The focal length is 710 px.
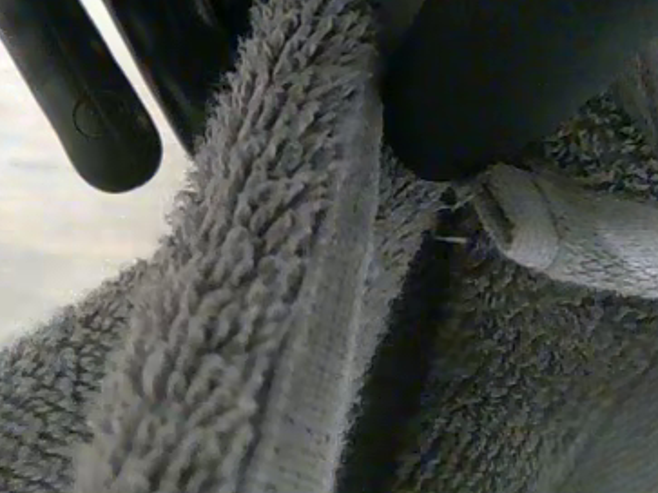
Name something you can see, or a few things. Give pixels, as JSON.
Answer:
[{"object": "grey terry towel", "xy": [323, 426]}]

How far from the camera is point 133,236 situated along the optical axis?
2.012ft

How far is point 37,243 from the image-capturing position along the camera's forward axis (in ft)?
1.91

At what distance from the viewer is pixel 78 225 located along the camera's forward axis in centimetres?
59.7

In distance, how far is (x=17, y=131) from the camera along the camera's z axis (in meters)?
0.59

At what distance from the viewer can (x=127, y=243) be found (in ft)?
2.00

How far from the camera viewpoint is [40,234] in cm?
58.4

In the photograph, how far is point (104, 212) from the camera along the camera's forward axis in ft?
1.99
